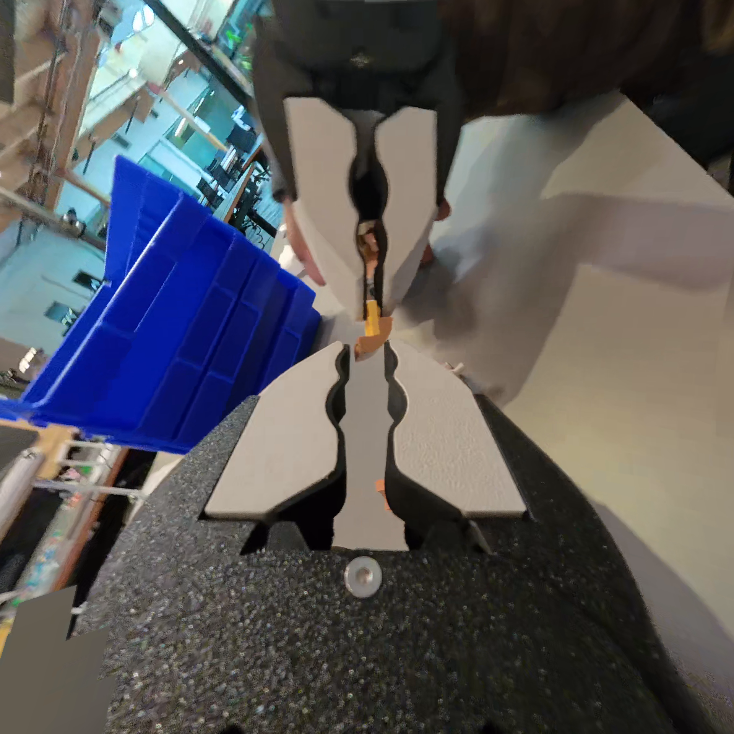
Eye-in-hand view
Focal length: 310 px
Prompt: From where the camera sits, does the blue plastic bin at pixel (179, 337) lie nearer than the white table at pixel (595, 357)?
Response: no

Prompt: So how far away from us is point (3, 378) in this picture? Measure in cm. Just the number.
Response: 118.6

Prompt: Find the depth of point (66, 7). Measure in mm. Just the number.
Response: 3672

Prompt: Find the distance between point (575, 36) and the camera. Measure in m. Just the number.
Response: 0.197

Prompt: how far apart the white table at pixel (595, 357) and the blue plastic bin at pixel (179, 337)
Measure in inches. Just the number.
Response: 11.4

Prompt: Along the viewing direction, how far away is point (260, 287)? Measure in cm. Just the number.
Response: 30.7

